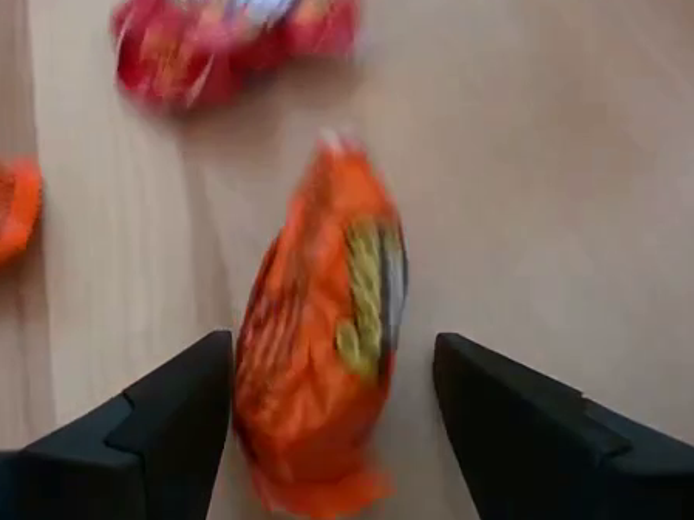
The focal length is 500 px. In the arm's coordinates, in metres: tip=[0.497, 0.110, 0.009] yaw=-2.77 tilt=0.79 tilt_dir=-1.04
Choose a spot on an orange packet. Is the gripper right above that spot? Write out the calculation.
Orange packet: pixel (319, 327)
Where the gripper would land: (336, 346)
Offset right in the picture ≈ -0.001 m
Offset up in the picture ≈ -0.002 m
Picture right, in the arm's axes = (cos(yaw), sin(yaw)) = (cos(-2.77), sin(-2.77)) = (-0.932, -0.363)
Picture up, in the arm's axes = (-sin(yaw), cos(yaw)) = (0.363, -0.932)
Move = offset right · picture right + offset up · picture up = -0.001 · (-0.932, -0.363) + (-0.002) · (0.363, -0.932) = (0.000, 0.002) m
Goal = tip + move = (0.497, 0.110) + (0.000, 0.002) = (0.497, 0.112) m
Distance to move = √(0.000² + 0.002²) = 0.002 m
Lined up (within 0.02 m)? 0.002 < 0.02, so yes
